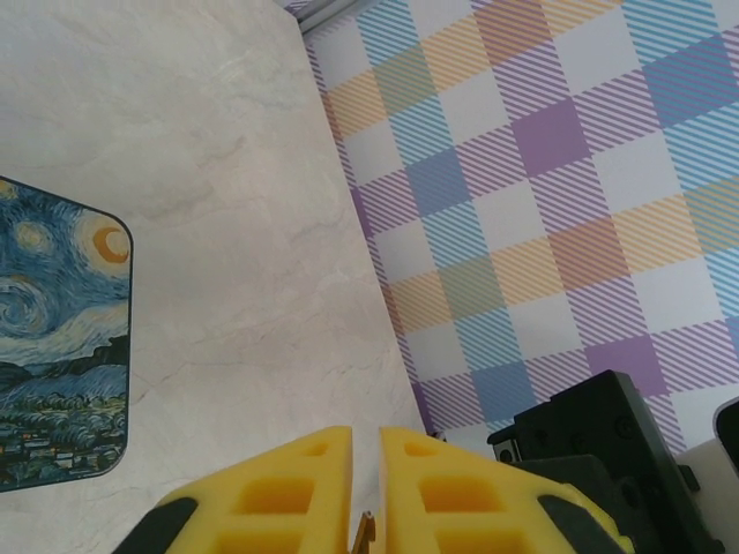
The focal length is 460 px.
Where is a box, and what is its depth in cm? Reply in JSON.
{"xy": [58, 346], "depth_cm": 19.7}
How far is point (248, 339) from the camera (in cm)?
41.5
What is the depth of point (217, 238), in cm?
41.7
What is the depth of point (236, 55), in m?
0.533
